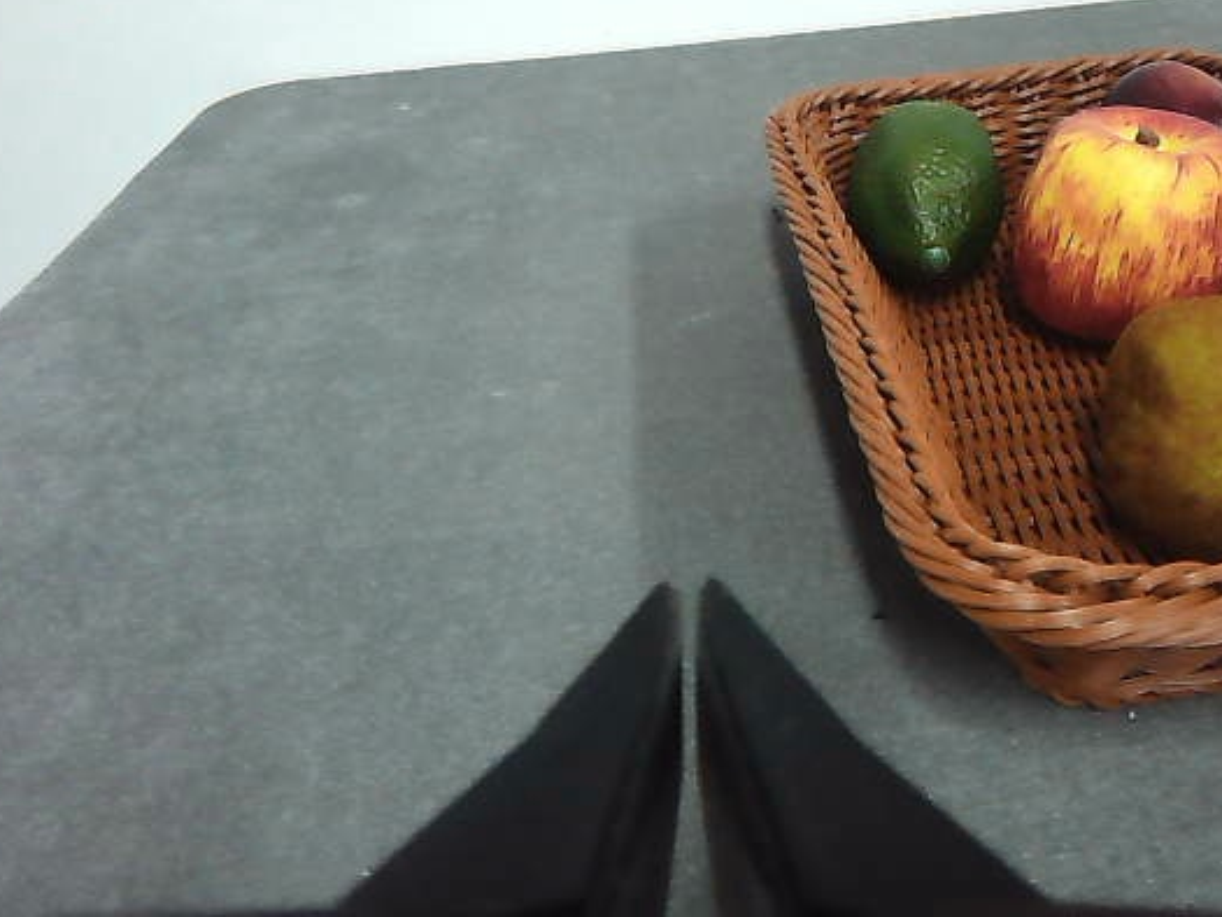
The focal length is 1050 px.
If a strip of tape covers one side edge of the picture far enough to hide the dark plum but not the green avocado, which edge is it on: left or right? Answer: Right.
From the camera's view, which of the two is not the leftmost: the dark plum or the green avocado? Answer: The dark plum.
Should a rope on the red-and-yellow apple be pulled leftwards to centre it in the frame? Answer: Yes.
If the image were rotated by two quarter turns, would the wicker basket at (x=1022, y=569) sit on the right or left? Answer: Left.
